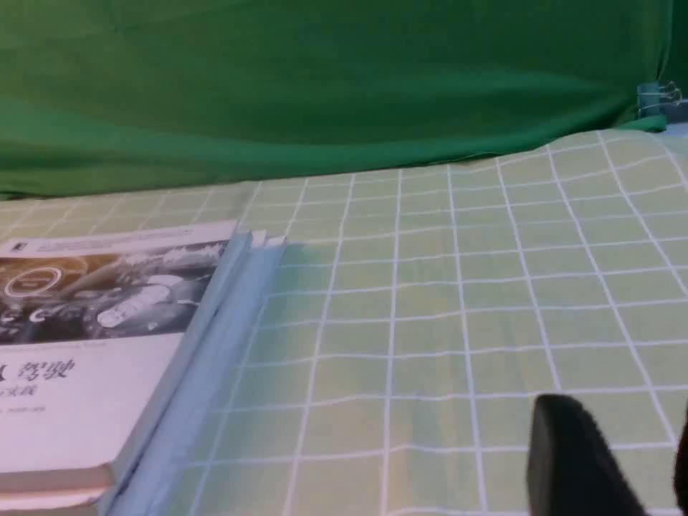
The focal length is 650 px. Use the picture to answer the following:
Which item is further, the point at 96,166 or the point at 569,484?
the point at 96,166

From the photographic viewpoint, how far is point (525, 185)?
0.51 meters

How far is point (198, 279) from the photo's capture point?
0.38m

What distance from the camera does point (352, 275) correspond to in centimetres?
44.4

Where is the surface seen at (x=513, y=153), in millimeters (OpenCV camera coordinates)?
(154, -95, 582)

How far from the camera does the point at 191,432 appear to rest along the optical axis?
0.33 meters

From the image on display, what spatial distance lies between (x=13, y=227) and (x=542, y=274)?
468 millimetres

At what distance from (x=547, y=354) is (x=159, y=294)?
0.711ft

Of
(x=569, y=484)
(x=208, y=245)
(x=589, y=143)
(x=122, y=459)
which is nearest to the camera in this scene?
(x=569, y=484)

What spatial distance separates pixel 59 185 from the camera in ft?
2.19

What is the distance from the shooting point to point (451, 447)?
0.30 meters

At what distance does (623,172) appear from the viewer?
491 mm

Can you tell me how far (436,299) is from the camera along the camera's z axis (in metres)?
0.40

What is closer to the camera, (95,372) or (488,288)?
(95,372)

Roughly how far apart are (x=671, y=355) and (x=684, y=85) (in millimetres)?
359

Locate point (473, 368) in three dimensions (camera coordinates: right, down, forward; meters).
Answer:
(0.069, 0.059, 0.342)

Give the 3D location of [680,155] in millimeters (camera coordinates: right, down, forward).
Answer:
(260, -80, 488)

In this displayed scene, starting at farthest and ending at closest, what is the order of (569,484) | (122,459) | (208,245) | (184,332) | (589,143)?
(589,143) > (208,245) > (184,332) > (122,459) > (569,484)

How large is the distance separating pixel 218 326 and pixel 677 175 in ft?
1.15

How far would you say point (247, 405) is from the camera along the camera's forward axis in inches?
13.57

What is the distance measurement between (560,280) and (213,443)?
225 millimetres

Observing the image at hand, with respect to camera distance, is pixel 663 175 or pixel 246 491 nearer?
pixel 246 491

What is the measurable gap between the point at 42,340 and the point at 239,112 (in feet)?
1.07
